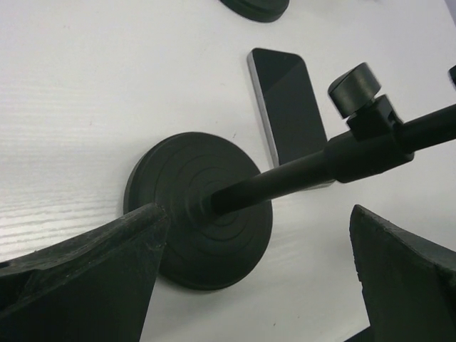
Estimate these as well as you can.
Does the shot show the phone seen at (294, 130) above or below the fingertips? above
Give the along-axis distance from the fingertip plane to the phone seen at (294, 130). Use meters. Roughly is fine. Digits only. 0.14
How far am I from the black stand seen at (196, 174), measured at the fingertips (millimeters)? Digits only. 78
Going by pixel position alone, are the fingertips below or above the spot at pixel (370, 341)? above
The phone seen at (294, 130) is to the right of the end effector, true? yep
